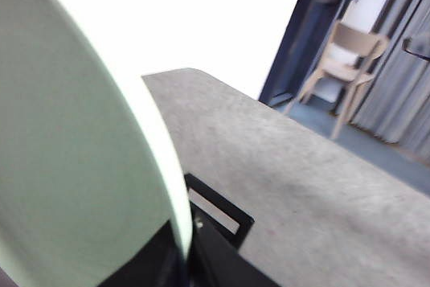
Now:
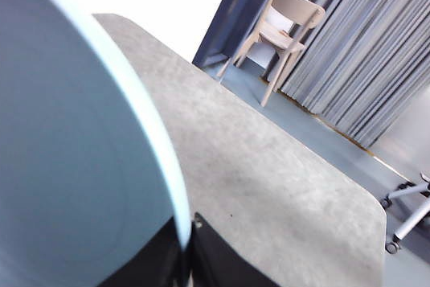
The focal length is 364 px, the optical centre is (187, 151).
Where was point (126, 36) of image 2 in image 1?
[199, 83]
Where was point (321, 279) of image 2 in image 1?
[378, 262]
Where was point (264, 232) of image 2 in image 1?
[323, 225]
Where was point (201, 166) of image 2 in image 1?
[266, 175]
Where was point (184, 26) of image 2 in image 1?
[247, 70]
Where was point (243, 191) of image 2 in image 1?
[304, 195]
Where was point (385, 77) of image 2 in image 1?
out of view
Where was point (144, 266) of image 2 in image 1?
on the gripper
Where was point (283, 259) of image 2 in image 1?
[341, 245]
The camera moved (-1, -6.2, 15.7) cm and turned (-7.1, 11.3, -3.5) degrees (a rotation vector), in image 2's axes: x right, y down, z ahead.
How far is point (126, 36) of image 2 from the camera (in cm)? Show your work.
In image 1: (199, 83)
Lens distortion: small
Without the rotation = (199, 83) rotated by (7.1, -11.3, 3.5) degrees = (132, 32)
Shift in x = 132 - 126 = 6 px, too small to triangulate
Depth ≈ 84.4 cm
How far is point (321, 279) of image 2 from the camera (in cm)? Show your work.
In image 1: (378, 262)
Lens distortion: small
Without the rotation = (378, 262) rotated by (7.1, -11.3, 3.5) degrees = (285, 216)
Shift in y = 216 - 279 = -63 px
Pixels from centre = 216 - 151 = 65 px
Depth = (focal length * move down - pixels from centre * move ahead) / shift = (364 * (-6.2) - 65 * 15.7) / (-63) = (-2256.8 - 1020.5) / (-63) = -3277.3 / (-63) = 52.0 cm
